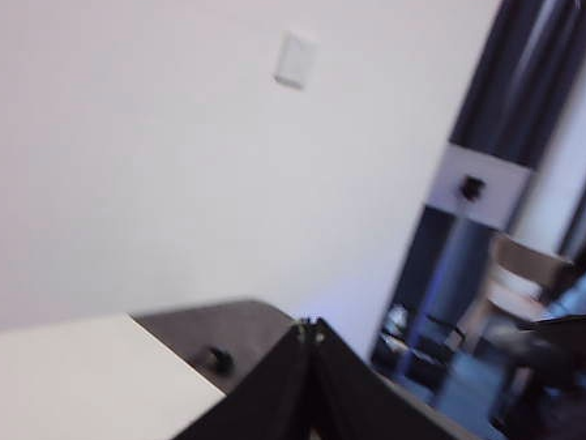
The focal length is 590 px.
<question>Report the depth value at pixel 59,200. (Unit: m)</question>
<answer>0.869m</answer>
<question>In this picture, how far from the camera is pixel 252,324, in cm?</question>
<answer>118.0cm</answer>
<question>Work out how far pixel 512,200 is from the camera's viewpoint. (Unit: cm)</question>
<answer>176.1cm</answer>
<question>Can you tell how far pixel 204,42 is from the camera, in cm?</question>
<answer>93.1cm</answer>
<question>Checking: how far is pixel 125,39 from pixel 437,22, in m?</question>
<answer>0.807m</answer>
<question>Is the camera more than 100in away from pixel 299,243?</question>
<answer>No</answer>
